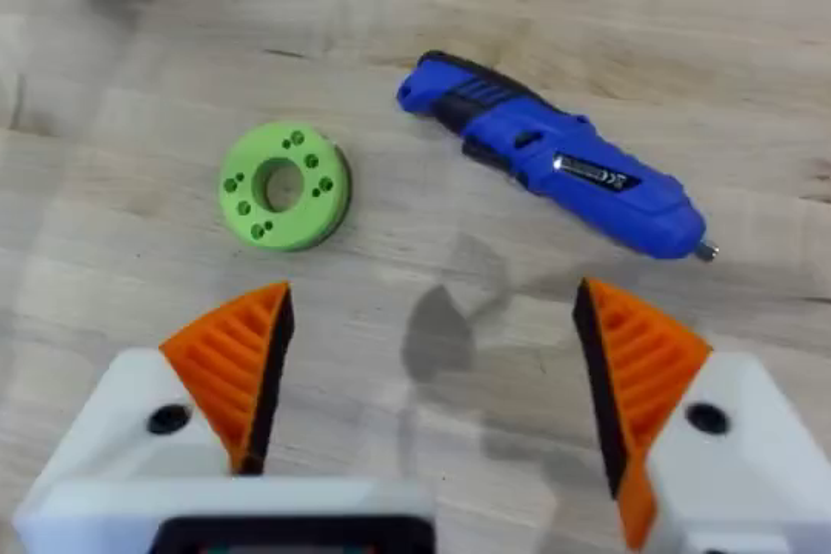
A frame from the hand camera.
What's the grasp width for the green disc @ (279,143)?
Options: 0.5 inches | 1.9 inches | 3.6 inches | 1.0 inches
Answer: 3.6 inches
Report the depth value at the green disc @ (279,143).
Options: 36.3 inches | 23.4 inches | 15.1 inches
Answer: 15.1 inches
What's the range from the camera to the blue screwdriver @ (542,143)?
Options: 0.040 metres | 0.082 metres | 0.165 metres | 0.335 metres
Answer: 0.335 metres
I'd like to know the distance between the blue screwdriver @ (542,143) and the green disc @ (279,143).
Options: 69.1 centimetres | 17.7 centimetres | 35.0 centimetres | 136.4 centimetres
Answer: 17.7 centimetres
